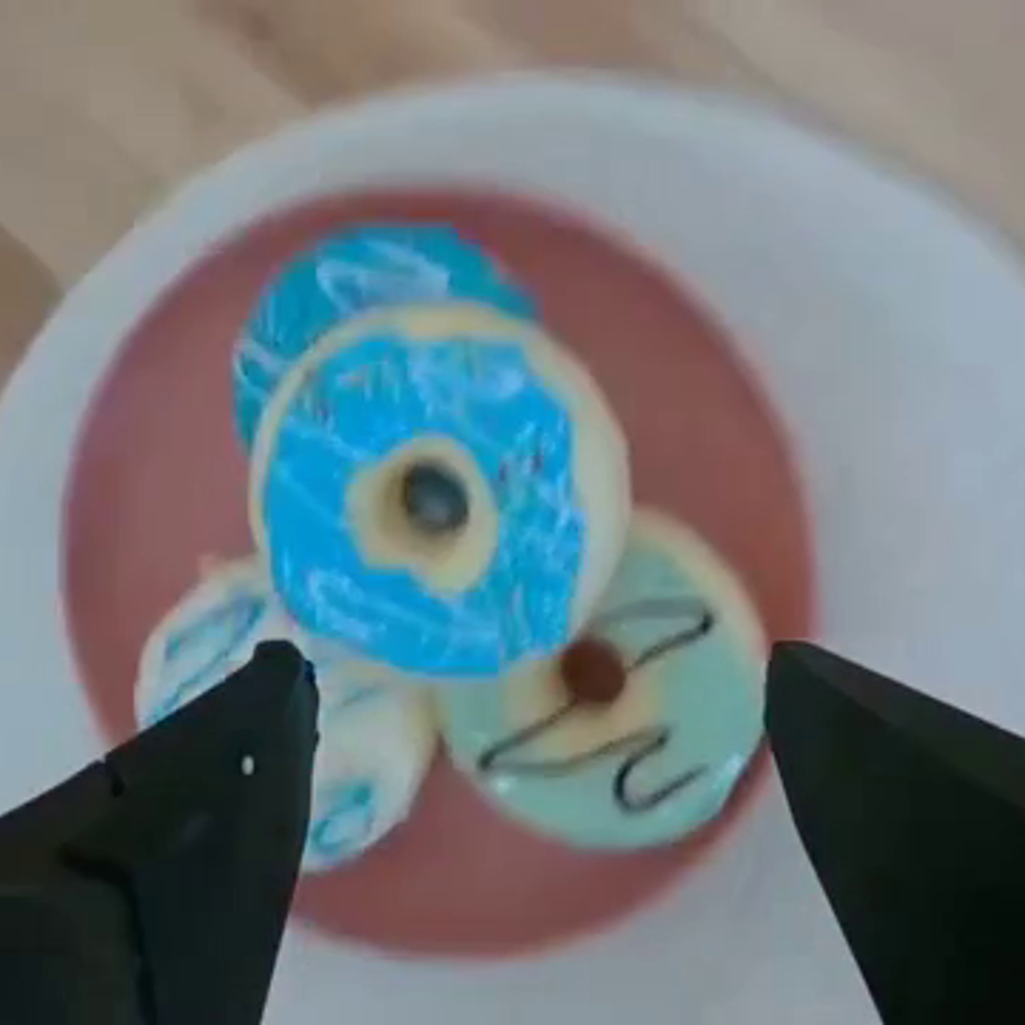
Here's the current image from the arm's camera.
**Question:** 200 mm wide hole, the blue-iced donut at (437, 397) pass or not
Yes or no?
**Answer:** yes

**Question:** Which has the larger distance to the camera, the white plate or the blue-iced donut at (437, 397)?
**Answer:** the white plate

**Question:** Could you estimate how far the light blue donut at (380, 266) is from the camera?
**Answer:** 217 mm

